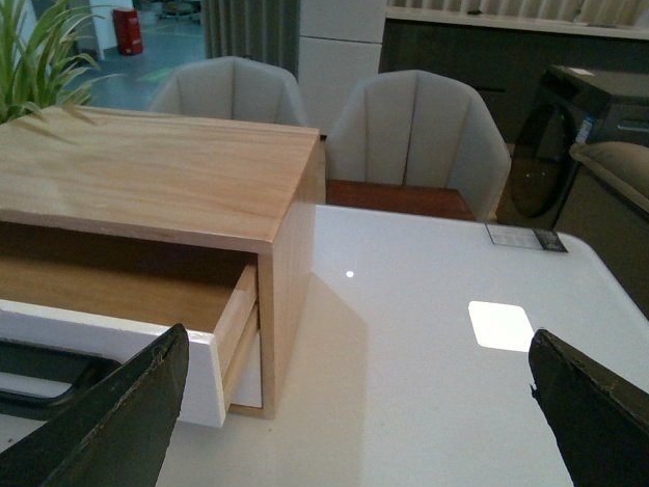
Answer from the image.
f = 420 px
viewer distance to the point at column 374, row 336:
534 mm.
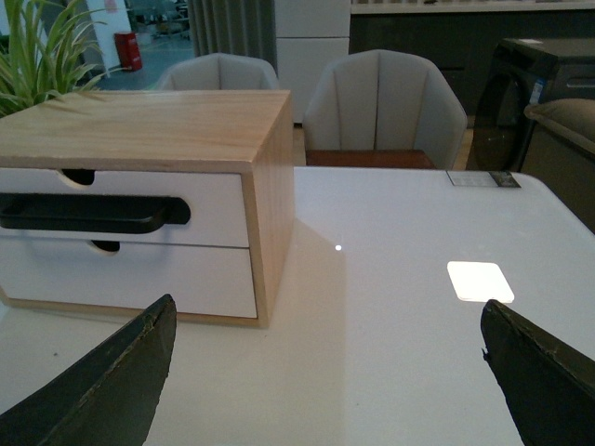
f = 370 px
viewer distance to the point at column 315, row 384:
390 mm.
